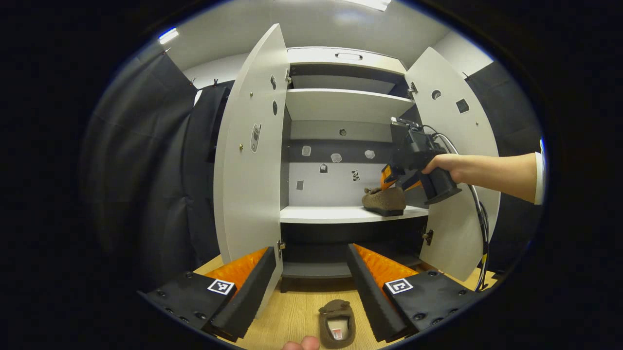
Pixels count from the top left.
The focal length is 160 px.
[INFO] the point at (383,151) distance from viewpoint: 29 inches
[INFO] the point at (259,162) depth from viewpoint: 11 inches
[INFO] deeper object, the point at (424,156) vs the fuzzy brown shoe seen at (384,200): the fuzzy brown shoe seen at (384,200)
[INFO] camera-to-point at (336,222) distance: 16 inches
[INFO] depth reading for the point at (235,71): 36 inches
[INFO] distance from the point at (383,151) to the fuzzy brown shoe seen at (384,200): 18 inches
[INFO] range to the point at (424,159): 10 inches
